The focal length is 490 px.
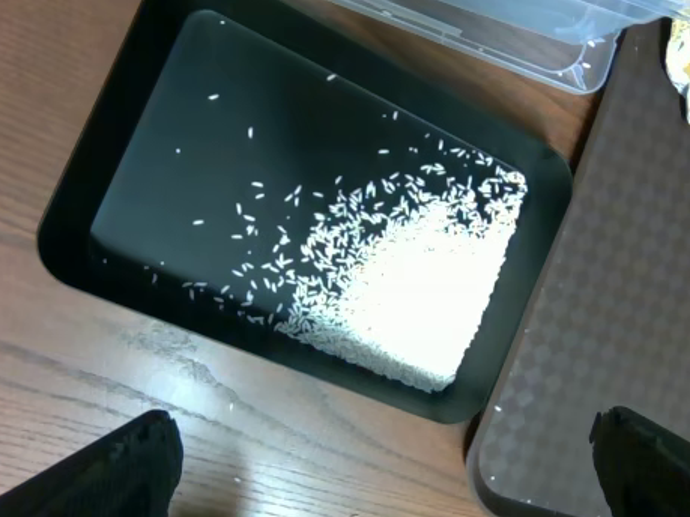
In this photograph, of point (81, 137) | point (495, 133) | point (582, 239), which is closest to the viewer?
point (81, 137)

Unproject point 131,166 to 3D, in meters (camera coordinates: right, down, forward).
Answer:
(-0.128, -0.056, 0.304)

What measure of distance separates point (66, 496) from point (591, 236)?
0.357m

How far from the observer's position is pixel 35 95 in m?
0.295

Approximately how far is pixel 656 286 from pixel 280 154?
29.6cm

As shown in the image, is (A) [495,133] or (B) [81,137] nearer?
(B) [81,137]

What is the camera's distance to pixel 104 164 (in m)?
0.299

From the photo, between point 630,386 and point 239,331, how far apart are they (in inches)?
11.61

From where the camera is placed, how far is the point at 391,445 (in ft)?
1.107

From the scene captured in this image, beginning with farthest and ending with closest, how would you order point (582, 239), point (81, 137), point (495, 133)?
point (582, 239), point (495, 133), point (81, 137)

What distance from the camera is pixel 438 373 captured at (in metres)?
0.338

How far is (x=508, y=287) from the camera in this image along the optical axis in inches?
13.42

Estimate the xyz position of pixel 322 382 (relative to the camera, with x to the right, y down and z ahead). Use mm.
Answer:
(-15, 83, 329)

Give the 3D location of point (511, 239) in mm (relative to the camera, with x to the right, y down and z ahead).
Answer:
(119, -13, 340)

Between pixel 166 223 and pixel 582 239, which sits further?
pixel 582 239

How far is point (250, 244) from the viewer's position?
0.316 m

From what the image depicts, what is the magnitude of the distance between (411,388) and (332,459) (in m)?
0.071

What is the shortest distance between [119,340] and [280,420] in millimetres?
112

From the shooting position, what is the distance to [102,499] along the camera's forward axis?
0.258ft

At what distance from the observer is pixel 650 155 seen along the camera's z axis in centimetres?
35.0

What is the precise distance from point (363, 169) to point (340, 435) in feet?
0.590

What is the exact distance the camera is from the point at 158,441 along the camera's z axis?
0.308 ft
